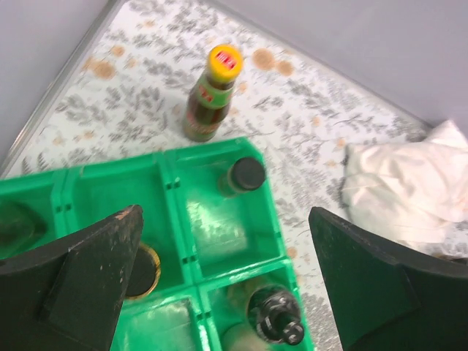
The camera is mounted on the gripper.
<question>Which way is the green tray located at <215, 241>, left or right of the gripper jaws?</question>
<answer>left</answer>
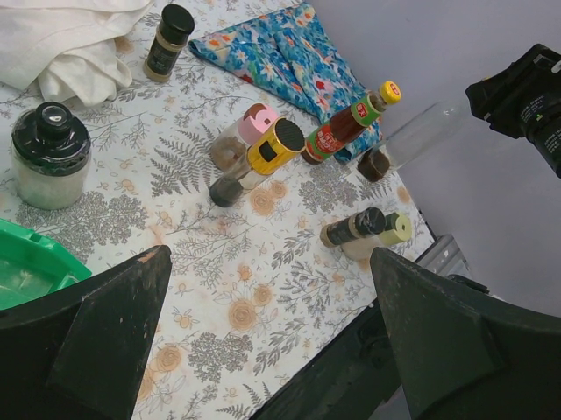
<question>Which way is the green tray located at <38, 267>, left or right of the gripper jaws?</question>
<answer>left</answer>
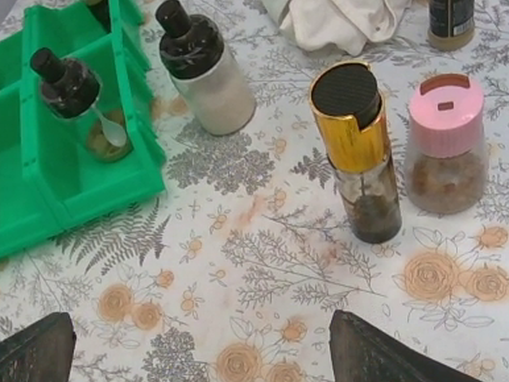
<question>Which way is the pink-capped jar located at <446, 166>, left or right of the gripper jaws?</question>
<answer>right</answer>
